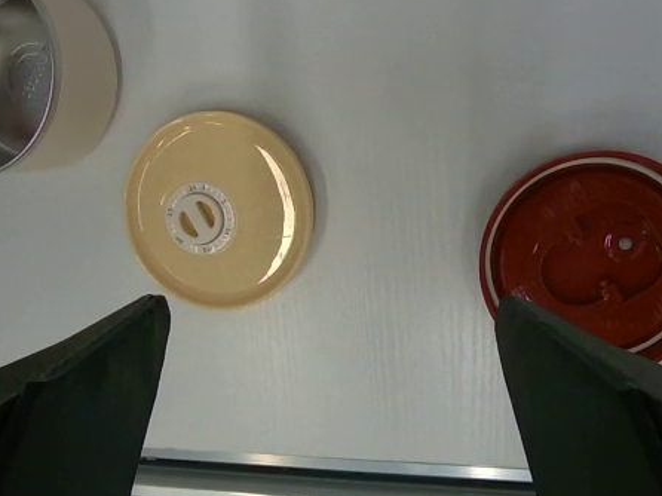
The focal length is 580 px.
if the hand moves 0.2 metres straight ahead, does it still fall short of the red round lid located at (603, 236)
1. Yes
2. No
2. No
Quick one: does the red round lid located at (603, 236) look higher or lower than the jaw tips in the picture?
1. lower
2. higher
2. higher
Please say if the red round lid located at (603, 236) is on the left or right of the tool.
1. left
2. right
2. right
